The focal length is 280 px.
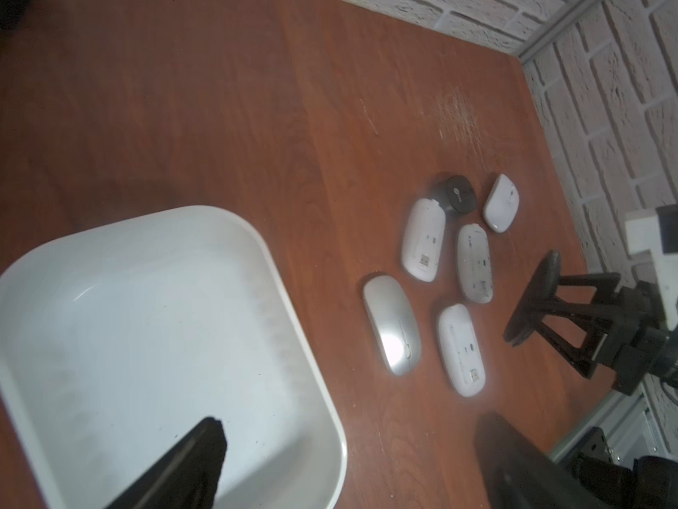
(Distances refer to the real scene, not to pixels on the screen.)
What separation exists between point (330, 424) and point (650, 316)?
28.6cm

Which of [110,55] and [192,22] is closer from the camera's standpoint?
[110,55]

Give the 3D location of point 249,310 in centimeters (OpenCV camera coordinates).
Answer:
(-8.4, 5.1, 27.4)

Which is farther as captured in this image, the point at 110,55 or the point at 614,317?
the point at 110,55

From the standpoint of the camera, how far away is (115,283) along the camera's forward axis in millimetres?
235

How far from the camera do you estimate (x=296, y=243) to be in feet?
1.063

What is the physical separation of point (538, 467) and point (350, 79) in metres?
0.453

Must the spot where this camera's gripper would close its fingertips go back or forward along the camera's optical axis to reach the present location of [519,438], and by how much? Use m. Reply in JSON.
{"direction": "back", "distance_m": 0.020}

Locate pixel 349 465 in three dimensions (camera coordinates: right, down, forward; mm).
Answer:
(12, 207, 292)

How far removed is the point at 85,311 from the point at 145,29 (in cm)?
27.1

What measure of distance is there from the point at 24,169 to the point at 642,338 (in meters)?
0.515

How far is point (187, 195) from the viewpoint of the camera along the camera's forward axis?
11.28 inches

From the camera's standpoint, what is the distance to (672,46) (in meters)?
0.481

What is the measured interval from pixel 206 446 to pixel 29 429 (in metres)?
0.191

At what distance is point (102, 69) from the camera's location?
0.283 m

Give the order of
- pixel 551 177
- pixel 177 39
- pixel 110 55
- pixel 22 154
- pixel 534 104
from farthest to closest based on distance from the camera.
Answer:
1. pixel 534 104
2. pixel 551 177
3. pixel 177 39
4. pixel 110 55
5. pixel 22 154

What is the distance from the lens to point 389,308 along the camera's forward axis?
1.087 ft

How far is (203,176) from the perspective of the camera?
29.8 cm

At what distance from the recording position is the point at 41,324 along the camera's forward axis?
0.700 feet

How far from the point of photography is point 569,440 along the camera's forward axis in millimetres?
436

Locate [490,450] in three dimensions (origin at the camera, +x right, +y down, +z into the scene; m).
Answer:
(0.045, 0.055, 0.082)

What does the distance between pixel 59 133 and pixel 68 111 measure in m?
0.022

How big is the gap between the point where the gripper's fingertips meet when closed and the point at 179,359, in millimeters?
209

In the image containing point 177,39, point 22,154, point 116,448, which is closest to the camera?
point 116,448

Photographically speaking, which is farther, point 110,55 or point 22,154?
point 110,55

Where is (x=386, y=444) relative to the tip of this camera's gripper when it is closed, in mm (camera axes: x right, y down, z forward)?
(49, 149, 221)

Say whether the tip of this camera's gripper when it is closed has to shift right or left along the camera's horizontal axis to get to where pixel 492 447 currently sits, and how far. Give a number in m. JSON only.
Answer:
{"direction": "right", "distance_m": 0.040}
